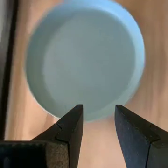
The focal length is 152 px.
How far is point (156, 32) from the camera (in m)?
0.21
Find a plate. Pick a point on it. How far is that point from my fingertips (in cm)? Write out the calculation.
Where the fingertips would meet: at (101, 111), depth ≈ 11.0 cm
Plate: at (84, 56), depth ≈ 23.9 cm
Ahead = object depth - fingertip depth = 23.9 - 11.0 = 12.9 cm
Right of the fingertips ≈ -1.5 cm
Down from the fingertips ≈ -6.5 cm
Distance = √(ahead² + right² + down²) = √(12.9² + (-1.5)² + (-6.5)²) = 14.5 cm
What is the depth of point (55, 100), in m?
0.25
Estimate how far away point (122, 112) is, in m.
0.09
